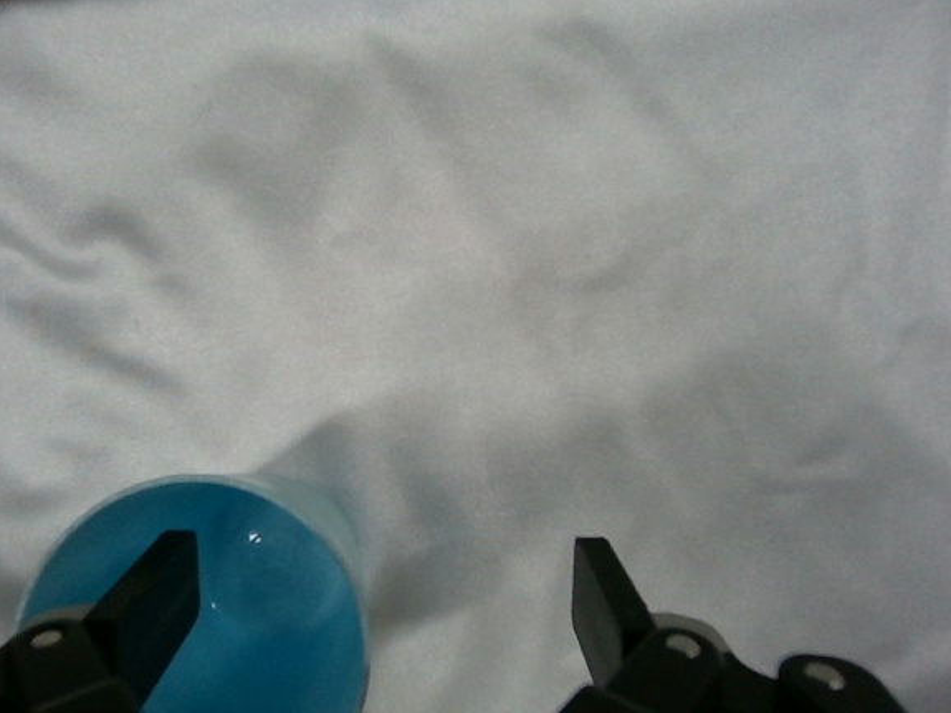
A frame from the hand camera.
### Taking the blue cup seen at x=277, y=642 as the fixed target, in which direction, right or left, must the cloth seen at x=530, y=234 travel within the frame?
Left.

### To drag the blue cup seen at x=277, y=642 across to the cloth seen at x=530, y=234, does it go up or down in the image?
Up.

